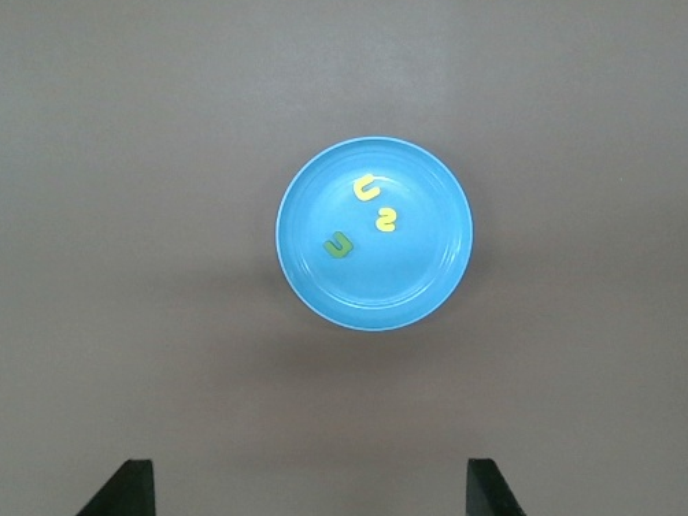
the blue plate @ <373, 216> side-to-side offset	right by 3.8 cm
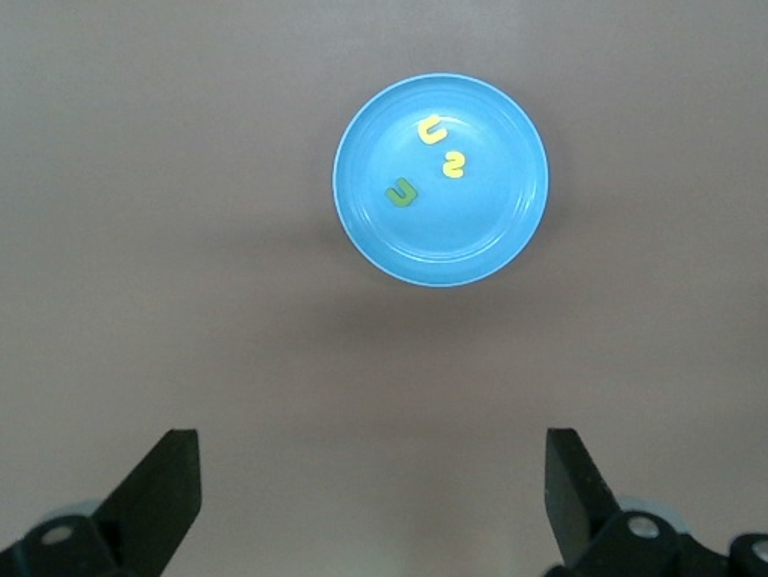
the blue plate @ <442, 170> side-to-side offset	right by 3.9 cm
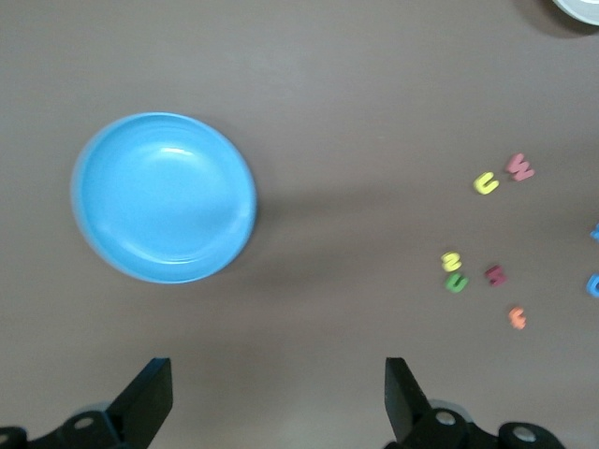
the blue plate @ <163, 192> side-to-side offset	left by 15.4 cm
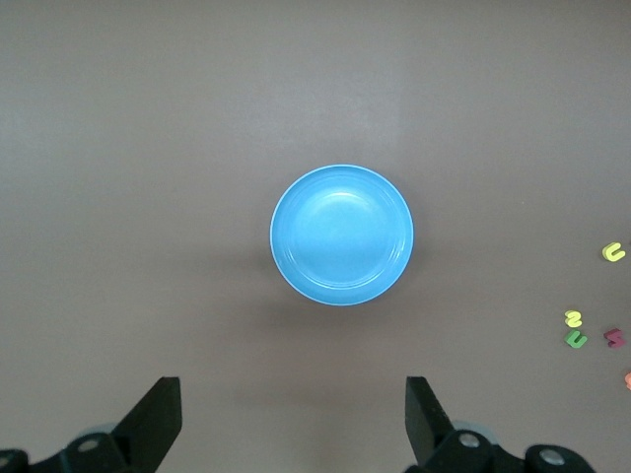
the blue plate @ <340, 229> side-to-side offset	right by 4.1 cm
